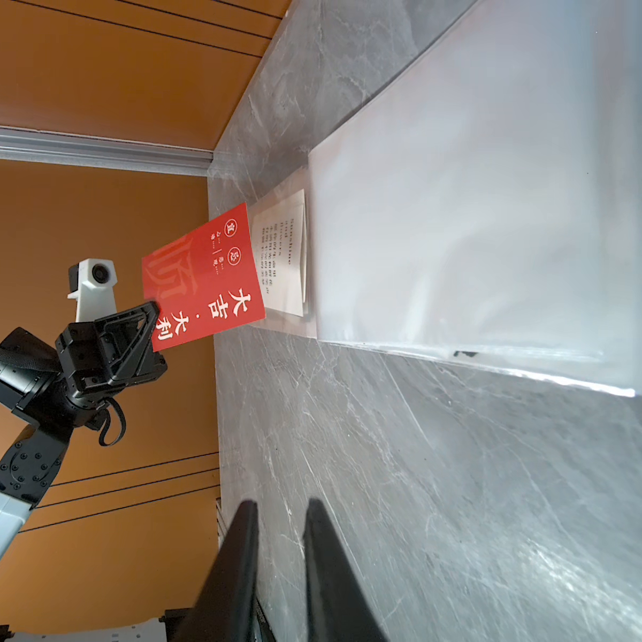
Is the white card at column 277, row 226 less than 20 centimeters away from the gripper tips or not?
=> no
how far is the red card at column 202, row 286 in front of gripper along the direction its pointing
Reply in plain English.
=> The remaining forward travel before the fingers are even with the red card at column 202, row 286 is 9.5 inches.
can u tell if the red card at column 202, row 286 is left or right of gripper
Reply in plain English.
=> To reach the red card at column 202, row 286, the hand has to go left.
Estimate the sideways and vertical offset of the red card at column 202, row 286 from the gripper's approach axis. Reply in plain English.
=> Aligning the claw with the red card at column 202, row 286 in the end effector's frame takes 2.9 inches left and 1.5 inches down.
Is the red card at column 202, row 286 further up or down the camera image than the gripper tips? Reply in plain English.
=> The red card at column 202, row 286 is further up in the camera image.
